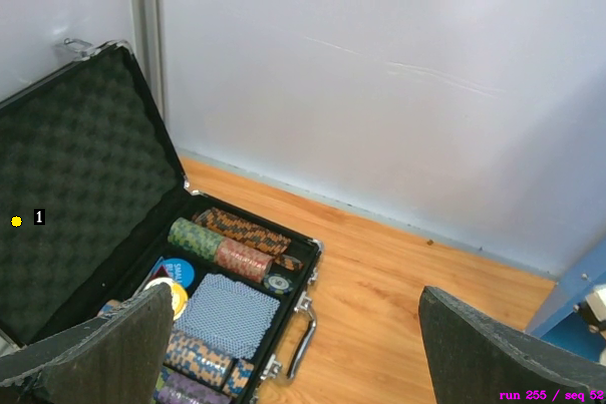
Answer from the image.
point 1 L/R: left
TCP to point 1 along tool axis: 0.193 m
